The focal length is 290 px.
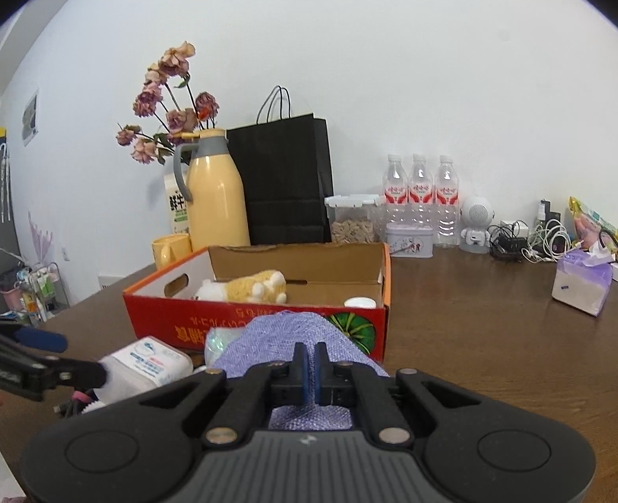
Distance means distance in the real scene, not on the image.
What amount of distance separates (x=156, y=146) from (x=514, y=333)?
34.17 inches

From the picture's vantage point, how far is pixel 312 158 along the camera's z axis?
640mm

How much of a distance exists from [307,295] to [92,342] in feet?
1.152

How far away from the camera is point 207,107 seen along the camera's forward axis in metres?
0.575

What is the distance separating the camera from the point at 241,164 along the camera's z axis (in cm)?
71.7

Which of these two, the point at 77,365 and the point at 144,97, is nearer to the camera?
the point at 77,365

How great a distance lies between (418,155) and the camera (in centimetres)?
64.6

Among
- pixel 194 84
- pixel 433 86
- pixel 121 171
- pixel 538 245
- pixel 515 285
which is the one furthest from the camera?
pixel 121 171

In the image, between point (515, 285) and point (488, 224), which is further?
point (488, 224)

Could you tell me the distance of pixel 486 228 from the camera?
24.11 inches

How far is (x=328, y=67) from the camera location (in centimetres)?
66.9

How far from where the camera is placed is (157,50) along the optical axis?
2.619ft

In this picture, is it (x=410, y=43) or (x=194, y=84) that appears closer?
(x=410, y=43)

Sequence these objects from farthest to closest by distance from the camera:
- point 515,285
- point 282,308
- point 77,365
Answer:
1. point 515,285
2. point 282,308
3. point 77,365

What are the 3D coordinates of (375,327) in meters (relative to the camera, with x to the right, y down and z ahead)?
(0.060, 0.067, 0.252)

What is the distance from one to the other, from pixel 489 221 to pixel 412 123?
0.301 meters

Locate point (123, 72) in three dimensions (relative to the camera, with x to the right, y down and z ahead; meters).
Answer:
(-0.756, -0.761, 0.865)

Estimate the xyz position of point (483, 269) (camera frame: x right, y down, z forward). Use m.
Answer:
(0.347, 0.028, 0.509)

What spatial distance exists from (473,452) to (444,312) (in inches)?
14.36

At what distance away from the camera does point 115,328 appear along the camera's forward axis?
1.250 ft

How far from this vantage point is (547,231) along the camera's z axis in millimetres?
529

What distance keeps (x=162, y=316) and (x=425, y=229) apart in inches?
20.52

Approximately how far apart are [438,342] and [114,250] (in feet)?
4.329
